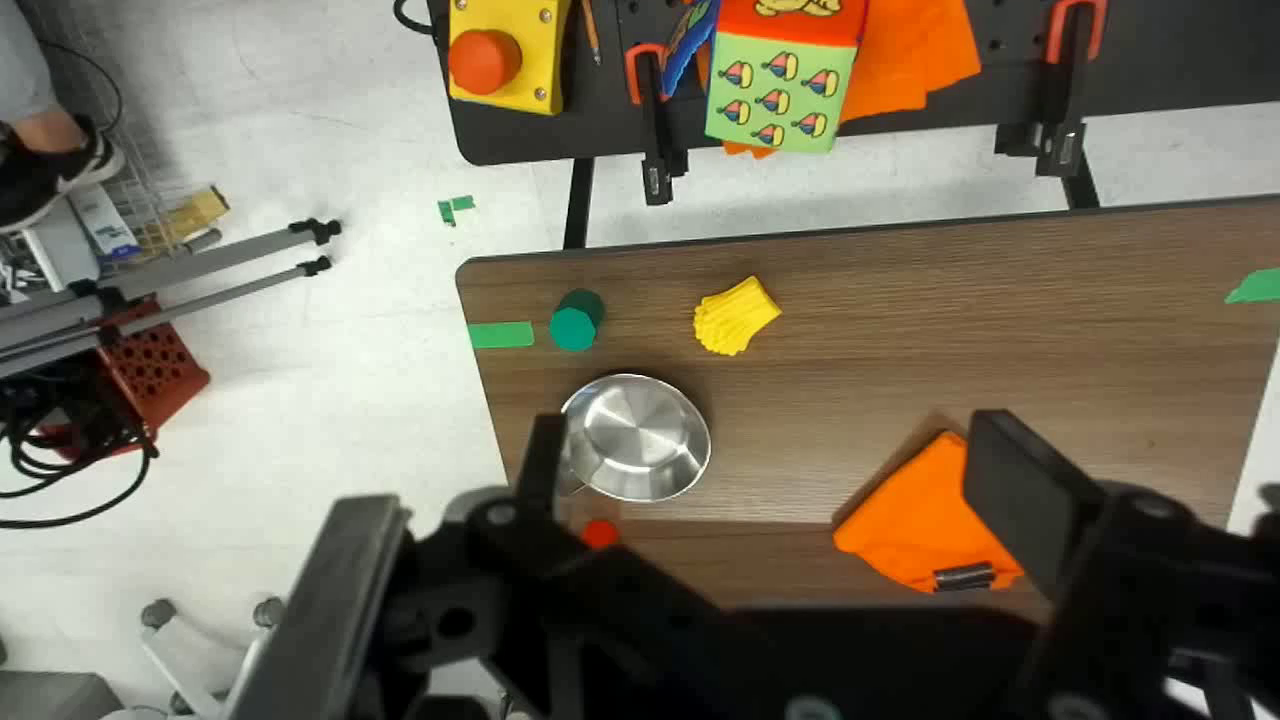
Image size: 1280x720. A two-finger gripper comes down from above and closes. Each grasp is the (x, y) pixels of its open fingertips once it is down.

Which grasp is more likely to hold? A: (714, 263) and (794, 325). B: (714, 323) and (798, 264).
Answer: A

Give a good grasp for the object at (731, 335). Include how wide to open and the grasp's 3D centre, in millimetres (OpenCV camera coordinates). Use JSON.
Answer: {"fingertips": [[705, 279], [761, 340]], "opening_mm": 70, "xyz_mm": [76, -42, 594]}

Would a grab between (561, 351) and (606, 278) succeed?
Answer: Yes

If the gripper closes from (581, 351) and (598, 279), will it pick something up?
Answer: Yes

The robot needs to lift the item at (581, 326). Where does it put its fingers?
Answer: [[550, 295], [612, 331]]

